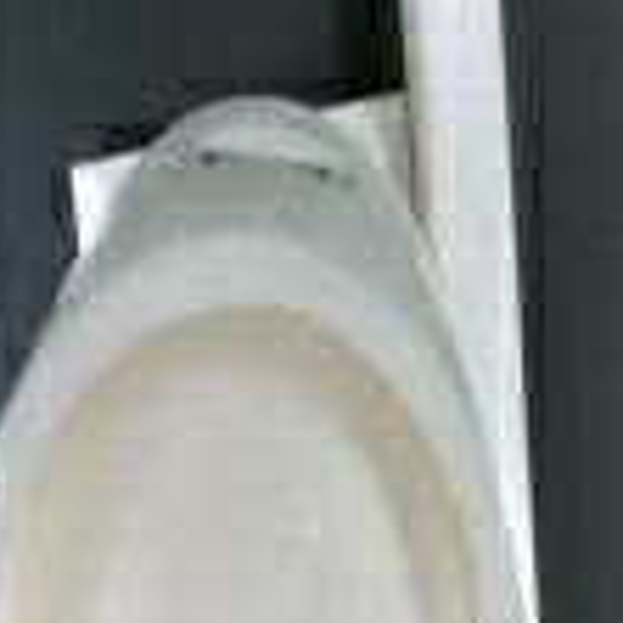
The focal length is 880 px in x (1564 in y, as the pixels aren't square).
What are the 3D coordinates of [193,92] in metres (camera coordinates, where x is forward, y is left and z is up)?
(0.239, 0.030, 0.032)

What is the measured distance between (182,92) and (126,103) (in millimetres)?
14

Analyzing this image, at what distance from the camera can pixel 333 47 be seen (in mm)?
240

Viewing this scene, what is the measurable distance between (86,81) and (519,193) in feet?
0.379

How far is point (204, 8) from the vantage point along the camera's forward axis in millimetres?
239

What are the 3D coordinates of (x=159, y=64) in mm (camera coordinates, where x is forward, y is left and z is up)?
(239, 39, 36)

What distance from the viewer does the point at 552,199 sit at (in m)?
0.243

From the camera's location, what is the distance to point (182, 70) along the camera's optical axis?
239 millimetres

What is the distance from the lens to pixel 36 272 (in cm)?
24.0

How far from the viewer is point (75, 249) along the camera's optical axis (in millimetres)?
241

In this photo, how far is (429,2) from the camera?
209mm

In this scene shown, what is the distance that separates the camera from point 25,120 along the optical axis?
0.783 feet

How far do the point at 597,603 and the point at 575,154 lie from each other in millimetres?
73

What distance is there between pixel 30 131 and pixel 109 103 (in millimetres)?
20
